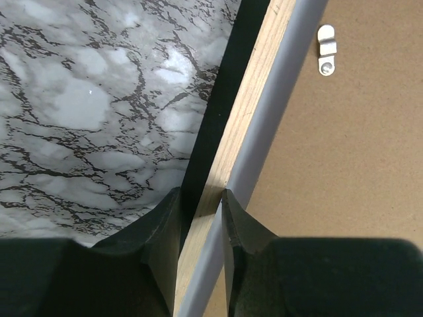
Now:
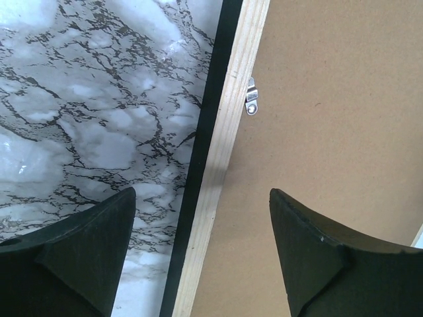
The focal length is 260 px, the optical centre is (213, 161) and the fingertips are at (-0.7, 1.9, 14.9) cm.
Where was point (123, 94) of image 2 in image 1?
[98, 27]
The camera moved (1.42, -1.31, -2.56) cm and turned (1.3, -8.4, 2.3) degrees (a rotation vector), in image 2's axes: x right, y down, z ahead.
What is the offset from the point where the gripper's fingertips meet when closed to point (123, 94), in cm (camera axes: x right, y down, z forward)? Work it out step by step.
Same point in image 1: (98, 27)
Lens distortion: small
Corrected for the turn = (98, 27) rotated by (-1.3, 8.4, -2.3) degrees = (137, 45)
Parallax in y = 45 - 94 = -49 px
Pixels from centre = 45 - 161 = -116 px
Depth = (focal length · move down - pixels from centre · move ahead) / parallax = (260 · (-1.31) - (-116) · (-2.56)) / (-49) = (-340.6 - 296.96) / (-49) = -637.56 / (-49) = 13.0 cm
Right of the camera = (x - centre x) · depth / focal length = (123 - 213) · 13.0 / 260 = -4.5 cm
Down from the camera = (y - centre y) · depth / focal length = (94 - 161) · 13.0 / 260 = -3.4 cm
From the fingertips = (right, down, depth) - fingertips = (-4.5, -3.4, 13.0) - (-0.7, 1.9, 14.9) = (-3.8, -5.3, -1.9) cm
Would the fingertips close on that exact spot? no
